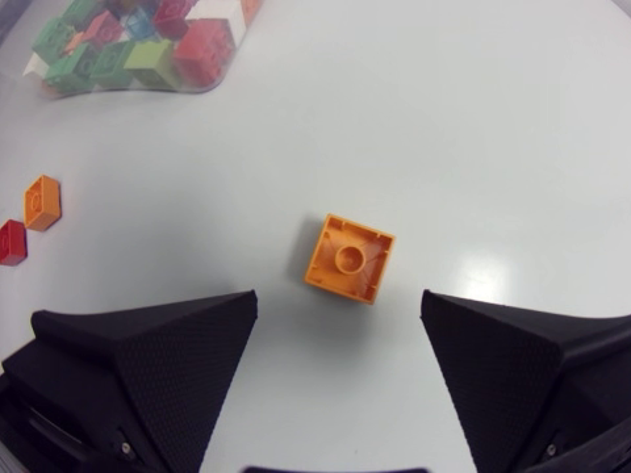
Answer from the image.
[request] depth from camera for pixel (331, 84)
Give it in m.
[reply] 0.162 m
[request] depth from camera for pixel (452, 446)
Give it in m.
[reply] 0.129 m
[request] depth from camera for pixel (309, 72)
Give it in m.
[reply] 0.165 m
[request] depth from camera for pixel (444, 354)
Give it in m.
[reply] 0.086 m
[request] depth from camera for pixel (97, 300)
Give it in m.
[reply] 0.157 m
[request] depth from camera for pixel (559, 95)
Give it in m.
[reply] 0.150 m
